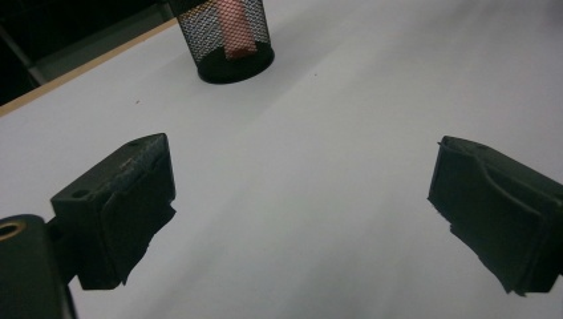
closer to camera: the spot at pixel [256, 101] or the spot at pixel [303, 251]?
The spot at pixel [303, 251].
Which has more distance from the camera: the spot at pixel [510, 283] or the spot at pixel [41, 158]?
The spot at pixel [41, 158].
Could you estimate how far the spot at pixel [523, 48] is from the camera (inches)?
Approximately 9.4 in.
